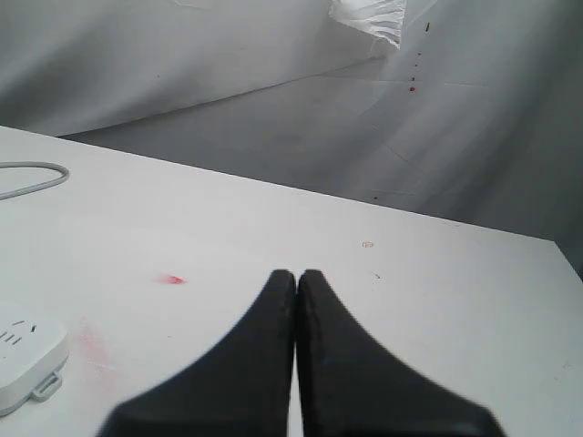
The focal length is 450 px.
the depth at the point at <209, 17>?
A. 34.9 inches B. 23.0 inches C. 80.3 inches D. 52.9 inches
A.
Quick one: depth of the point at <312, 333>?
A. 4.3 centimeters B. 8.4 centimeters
B.
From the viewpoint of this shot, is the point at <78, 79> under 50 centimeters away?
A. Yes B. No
B.
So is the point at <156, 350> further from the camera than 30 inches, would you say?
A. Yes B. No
B.
